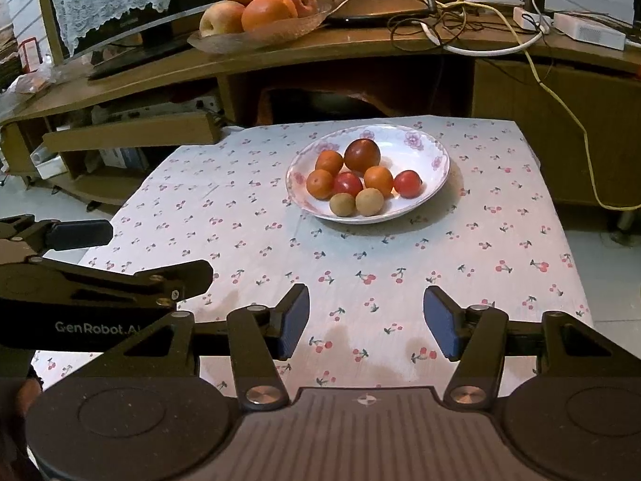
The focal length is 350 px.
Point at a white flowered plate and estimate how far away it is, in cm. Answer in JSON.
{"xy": [406, 147], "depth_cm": 42.4}
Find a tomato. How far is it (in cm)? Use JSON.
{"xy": [346, 181], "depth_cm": 36.1}
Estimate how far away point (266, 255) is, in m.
0.334
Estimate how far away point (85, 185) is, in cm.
75.7
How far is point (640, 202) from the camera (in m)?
0.488
